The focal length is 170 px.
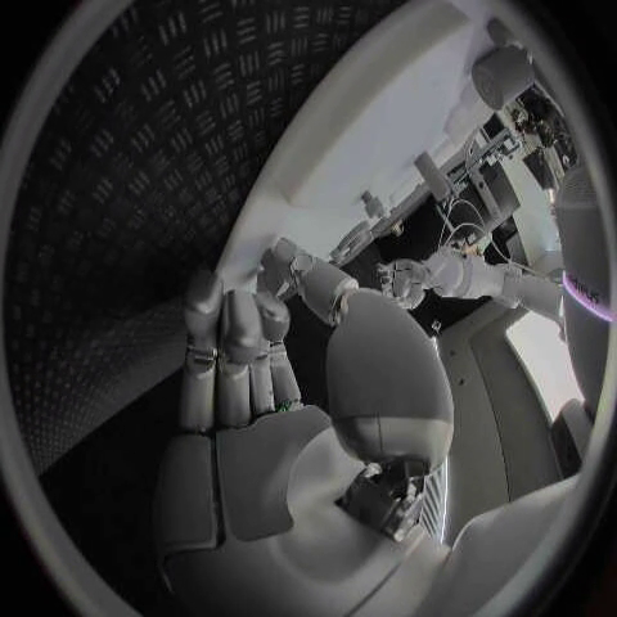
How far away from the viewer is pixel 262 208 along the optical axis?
0.082 meters

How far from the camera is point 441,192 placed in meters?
0.112

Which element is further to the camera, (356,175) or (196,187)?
(356,175)

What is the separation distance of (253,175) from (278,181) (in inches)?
0.50

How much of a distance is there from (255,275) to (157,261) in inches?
3.59

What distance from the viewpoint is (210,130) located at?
3.9 centimetres

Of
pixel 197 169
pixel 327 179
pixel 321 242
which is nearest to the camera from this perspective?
pixel 197 169

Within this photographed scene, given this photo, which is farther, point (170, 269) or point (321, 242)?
point (321, 242)

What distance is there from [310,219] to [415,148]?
9.8cm

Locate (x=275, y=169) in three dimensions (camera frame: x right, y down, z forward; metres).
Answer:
(-0.012, -0.048, 0.065)

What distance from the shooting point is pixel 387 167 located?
10.1 centimetres

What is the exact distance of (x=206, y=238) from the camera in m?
0.078

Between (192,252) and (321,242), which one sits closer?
(192,252)

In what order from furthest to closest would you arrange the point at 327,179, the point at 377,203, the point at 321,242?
1. the point at 321,242
2. the point at 377,203
3. the point at 327,179

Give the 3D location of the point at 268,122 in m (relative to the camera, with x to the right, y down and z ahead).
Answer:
(-0.014, -0.056, 0.050)

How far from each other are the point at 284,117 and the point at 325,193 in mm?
37

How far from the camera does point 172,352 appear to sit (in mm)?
150

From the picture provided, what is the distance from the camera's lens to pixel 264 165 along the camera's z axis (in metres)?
0.068

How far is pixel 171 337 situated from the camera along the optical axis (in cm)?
12.6

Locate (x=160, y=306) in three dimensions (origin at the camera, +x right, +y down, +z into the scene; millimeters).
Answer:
(-90, -1, 86)

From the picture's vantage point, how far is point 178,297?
96 mm

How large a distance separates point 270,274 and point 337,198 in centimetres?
6.1
